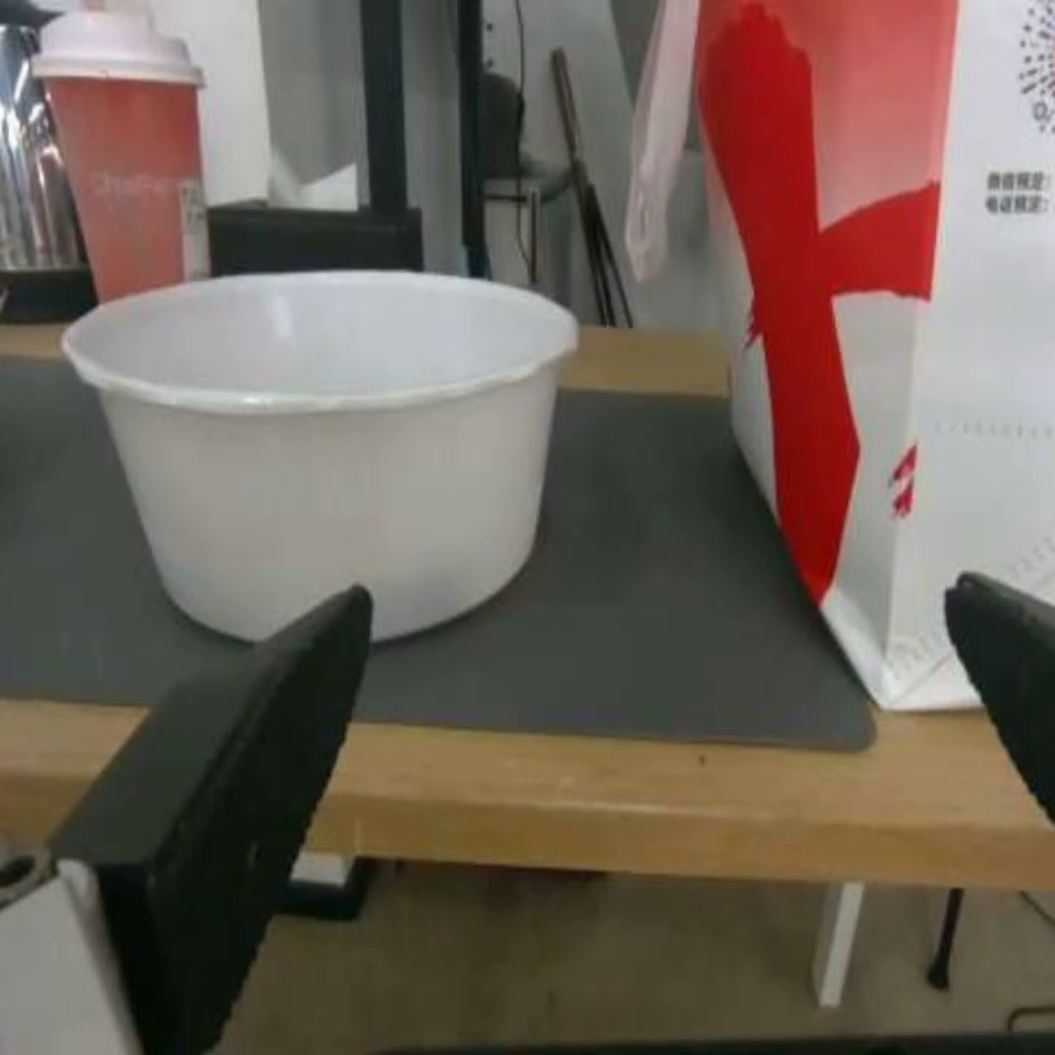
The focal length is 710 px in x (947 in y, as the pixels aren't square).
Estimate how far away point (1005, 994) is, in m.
1.209
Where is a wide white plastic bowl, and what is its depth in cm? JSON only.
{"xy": [320, 441], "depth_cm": 26.3}
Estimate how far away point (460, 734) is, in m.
0.273
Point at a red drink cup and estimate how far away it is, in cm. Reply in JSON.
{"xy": [126, 154], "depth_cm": 42.2}
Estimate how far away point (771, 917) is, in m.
1.368
